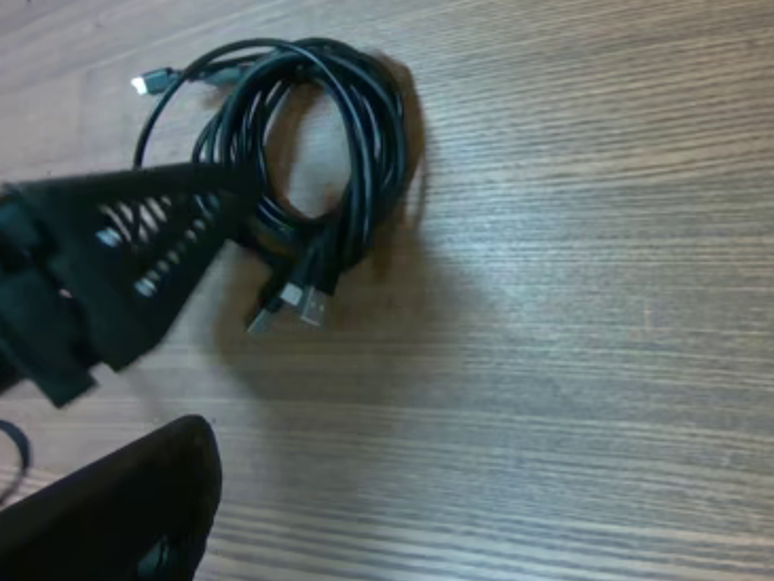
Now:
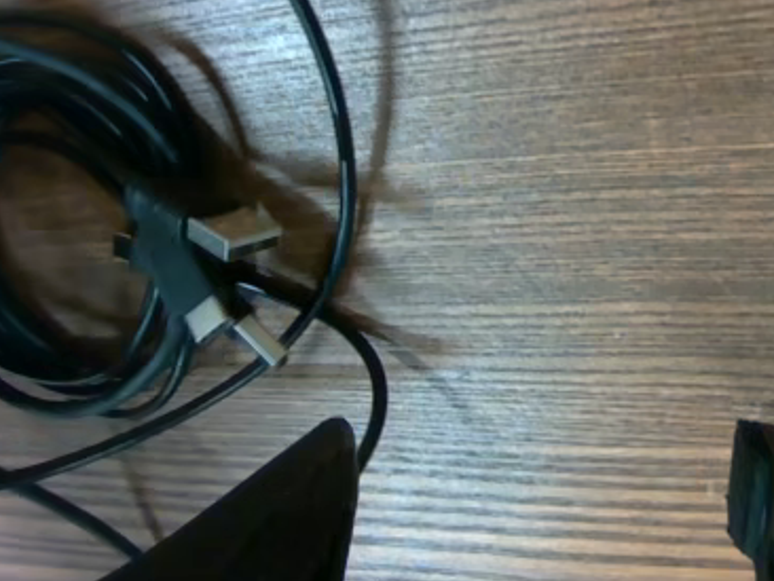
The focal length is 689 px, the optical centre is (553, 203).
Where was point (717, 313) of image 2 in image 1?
[679, 434]
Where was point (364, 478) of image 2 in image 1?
[443, 538]
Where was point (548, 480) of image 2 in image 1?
[564, 548]
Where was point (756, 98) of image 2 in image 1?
[704, 302]
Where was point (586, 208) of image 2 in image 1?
[606, 359]
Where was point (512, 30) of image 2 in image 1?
[575, 253]
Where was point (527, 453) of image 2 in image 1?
[553, 525]
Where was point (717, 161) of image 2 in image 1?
[682, 337]
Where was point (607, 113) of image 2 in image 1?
[622, 304]
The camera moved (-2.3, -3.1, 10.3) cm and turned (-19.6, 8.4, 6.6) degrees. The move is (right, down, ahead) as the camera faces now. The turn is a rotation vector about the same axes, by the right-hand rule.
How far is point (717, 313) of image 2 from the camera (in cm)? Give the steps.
Match in image 1: (679, 434)
Lens distortion: small
Without the rotation = (679, 434) rotated by (19.6, -8.4, -6.6) degrees = (583, 179)
Disparity in x = 583 - 717 = -134 px
Pixels from centre = 583 - 553 = 30 px
Depth = (focal length * move right - pixels from centre * move ahead) / disparity = (689 * (-2.3) - 30 * 10.3) / (-134) = (-1584.7 - 309) / (-134) = -1893.7 / (-134) = 14.1 cm
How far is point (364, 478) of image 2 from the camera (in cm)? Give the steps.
Match in image 1: (443, 538)
Lens distortion: small
Without the rotation = (443, 538) rotated by (19.6, -8.4, -6.6) degrees = (376, 300)
Disparity in y = 300 - 478 = -178 px
Pixels from centre = 300 - 203 = 97 px
Depth = (focal length * move down - pixels from centre * move ahead) / disparity = (689 * (-3.1) - 97 * 10.3) / (-178) = (-2135.9 - 999.1) / (-178) = -3135 / (-178) = 17.6 cm
